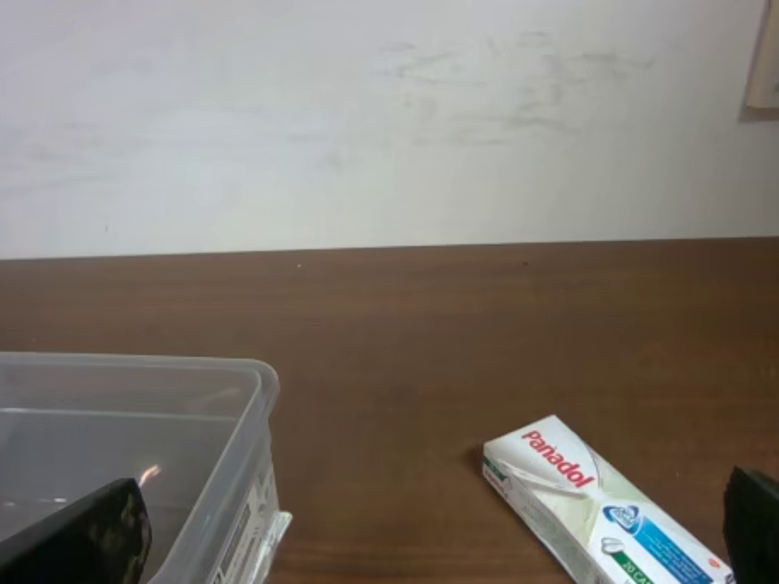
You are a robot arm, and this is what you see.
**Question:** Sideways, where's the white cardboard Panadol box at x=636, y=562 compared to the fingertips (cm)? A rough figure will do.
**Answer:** right 10

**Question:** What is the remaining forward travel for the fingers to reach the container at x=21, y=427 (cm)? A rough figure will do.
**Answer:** 16

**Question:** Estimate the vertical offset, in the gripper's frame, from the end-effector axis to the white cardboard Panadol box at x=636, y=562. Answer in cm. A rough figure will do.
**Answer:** down 13

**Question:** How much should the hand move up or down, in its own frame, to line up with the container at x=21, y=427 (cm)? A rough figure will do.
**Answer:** down 11

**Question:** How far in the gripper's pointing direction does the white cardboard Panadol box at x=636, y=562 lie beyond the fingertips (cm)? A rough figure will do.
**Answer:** 10

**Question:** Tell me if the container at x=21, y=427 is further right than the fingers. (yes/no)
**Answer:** No

